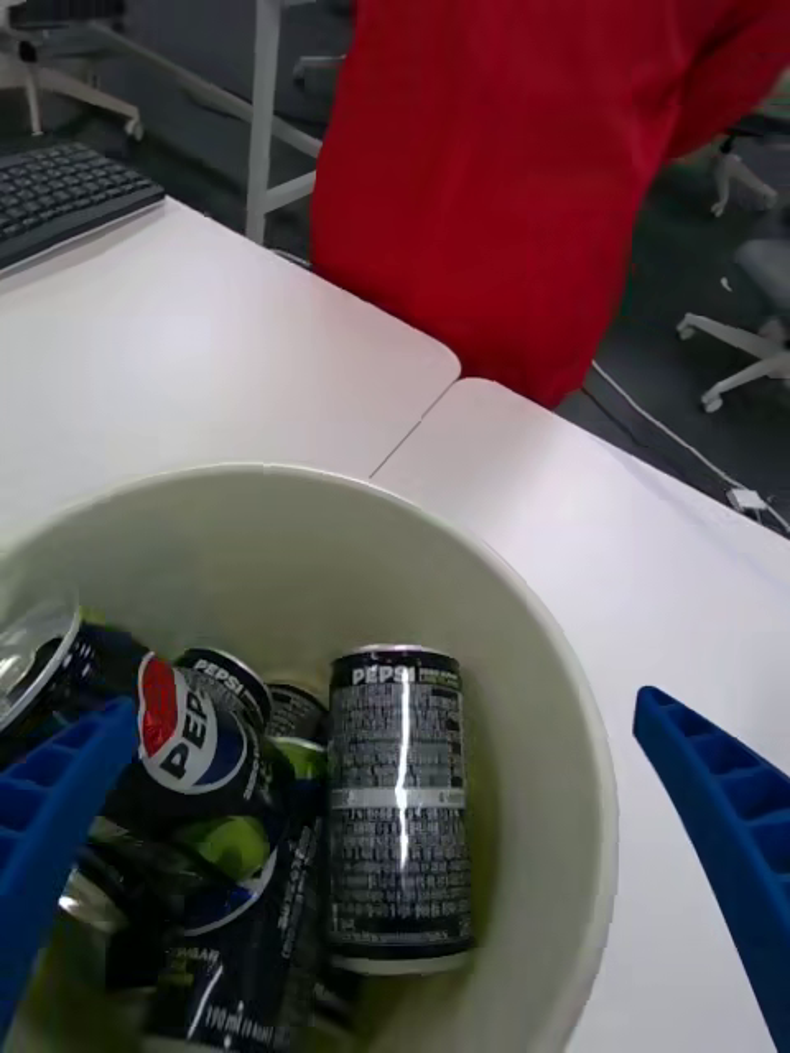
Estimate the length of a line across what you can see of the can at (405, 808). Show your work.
True size: about 4.7 cm
Endpoints: (329, 812), (464, 806)
Size in pixels = sqrt((464 - 329)^2 + (812 - 806)^2) = 135 px
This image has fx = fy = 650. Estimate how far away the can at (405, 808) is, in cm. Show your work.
Depth = focal length * true size / size in pixels = 650 * 4.7 / 135 = 22.6 cm
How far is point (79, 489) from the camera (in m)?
0.496
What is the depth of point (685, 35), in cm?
51.8
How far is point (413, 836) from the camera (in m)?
0.212
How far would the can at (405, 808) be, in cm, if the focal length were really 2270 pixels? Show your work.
Depth = focal length * true size / size in pixels = 2270 * 4.7 / 135 = 79.0 cm
